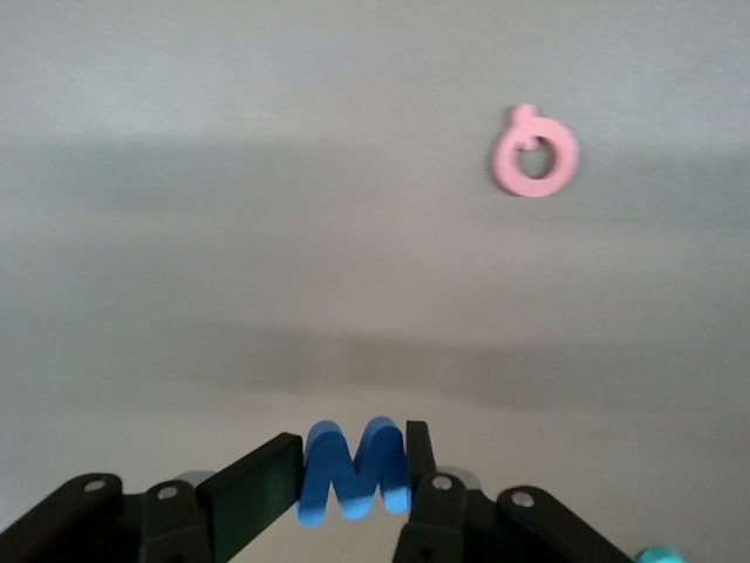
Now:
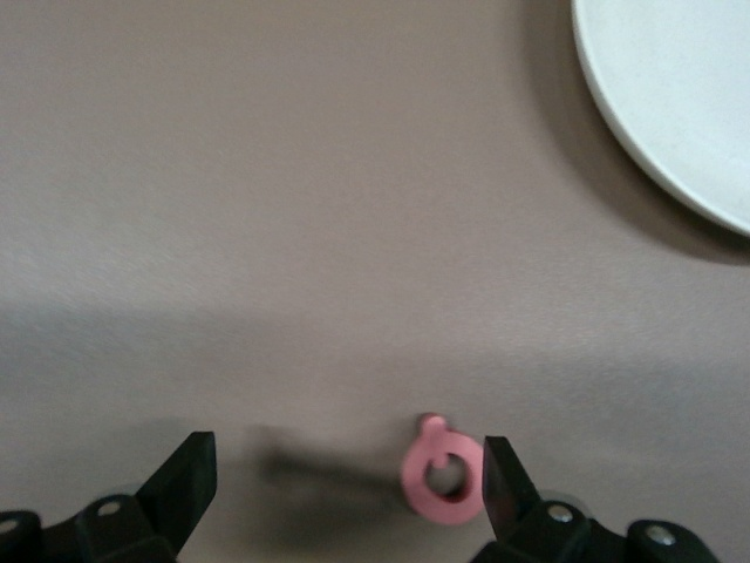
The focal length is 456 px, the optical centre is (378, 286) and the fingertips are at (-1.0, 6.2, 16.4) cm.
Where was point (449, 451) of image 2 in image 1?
[538, 134]
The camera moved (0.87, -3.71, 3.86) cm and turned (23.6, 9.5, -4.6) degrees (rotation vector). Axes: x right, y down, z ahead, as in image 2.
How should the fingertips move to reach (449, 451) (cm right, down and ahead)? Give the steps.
Same point in image 1: (538, 134)
Lens distortion: small
With the camera's turn undone = (538, 134) rotated by (-23.6, -9.5, 4.6) degrees = (455, 339)
Parallax in y = 339 − 451 = -112 px
Pixels from centre = 339 − 286 = 53 px
Depth = (focal length × move down − pixels from centre × move ahead) / parallax = (456 × (-3.71) − 53 × 3.86) / (-112) = (-1691.76 − 204.58) / (-112) = -1896.34 / (-112) = 16.9 cm
Right of the camera = (x − centre x) × depth / focal length = (449 − 378) × 16.9 / 456 = 2.6 cm
Down from the camera = (y − centre y) × depth / focal length = (451 − 286) × 16.9 / 456 = 6.1 cm
From the fingertips = (right, down, depth) − fingertips = (2.6, 6.1, 16.9) − (-1.0, 6.2, 16.4) = (3.6, -0.1, 0.5) cm
Would the fingertips close on that exact spot? maybe
